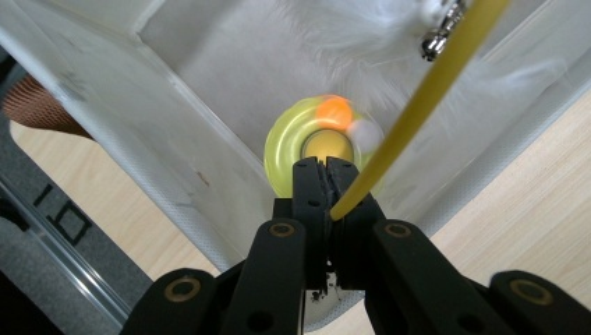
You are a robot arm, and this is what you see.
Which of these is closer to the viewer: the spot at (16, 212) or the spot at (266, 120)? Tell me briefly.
The spot at (266, 120), I think.
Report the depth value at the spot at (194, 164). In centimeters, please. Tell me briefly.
The camera is 18.0 cm from the spot at (194, 164).
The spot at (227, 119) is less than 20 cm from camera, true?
nope
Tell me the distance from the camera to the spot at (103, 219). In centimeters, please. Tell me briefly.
Depth: 34.1 cm.
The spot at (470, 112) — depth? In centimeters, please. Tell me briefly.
About 28.8 cm from the camera.
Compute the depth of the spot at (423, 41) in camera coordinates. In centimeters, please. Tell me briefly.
It's about 28.1 cm away.
